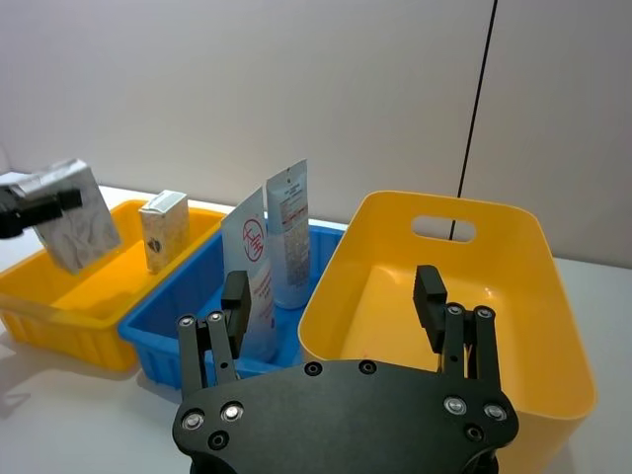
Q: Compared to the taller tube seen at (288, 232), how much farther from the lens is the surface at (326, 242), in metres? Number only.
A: 0.100
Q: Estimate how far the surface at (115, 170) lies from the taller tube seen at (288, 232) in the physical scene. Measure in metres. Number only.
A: 0.544
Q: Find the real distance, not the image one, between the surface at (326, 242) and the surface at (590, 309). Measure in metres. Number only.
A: 0.346
